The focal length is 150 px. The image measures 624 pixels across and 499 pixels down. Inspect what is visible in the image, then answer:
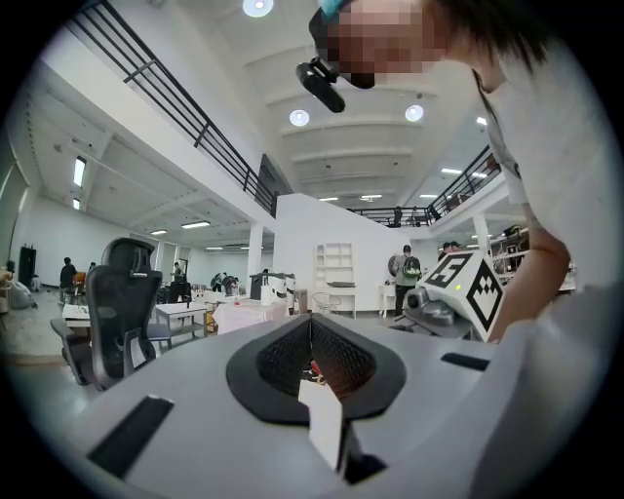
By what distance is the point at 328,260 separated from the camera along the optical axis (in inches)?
148.13

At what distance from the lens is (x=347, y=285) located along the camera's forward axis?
3.40 m

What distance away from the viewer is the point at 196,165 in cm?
168.3

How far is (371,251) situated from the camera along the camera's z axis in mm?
3693

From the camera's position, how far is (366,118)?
3.50 meters

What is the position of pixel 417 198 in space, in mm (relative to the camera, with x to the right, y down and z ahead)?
(5080, -2346, 5882)

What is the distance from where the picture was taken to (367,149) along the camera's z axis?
4.52 metres

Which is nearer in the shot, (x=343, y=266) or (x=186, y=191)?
(x=186, y=191)

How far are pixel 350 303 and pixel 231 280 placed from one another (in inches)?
156.67

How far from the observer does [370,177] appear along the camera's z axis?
580.9 centimetres

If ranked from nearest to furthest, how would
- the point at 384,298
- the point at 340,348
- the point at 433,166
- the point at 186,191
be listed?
the point at 340,348, the point at 186,191, the point at 384,298, the point at 433,166

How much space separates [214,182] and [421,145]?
6.52m

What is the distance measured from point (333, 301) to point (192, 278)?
19.154ft

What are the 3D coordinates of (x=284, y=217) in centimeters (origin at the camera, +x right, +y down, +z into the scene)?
(-78.6, -88.3, 424.8)

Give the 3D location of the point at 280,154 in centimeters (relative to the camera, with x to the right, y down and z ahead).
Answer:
(-105.5, -323.6, 453.7)

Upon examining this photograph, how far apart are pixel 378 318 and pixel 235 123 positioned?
18.844 feet

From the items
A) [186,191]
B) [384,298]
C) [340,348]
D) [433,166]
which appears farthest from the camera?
[433,166]

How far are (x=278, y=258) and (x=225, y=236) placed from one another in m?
2.55

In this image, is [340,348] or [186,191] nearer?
[340,348]

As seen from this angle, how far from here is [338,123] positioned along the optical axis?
374.7 centimetres

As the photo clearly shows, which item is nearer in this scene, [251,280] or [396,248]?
[251,280]

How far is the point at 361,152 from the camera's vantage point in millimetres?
4574

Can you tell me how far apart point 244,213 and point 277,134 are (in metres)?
3.28
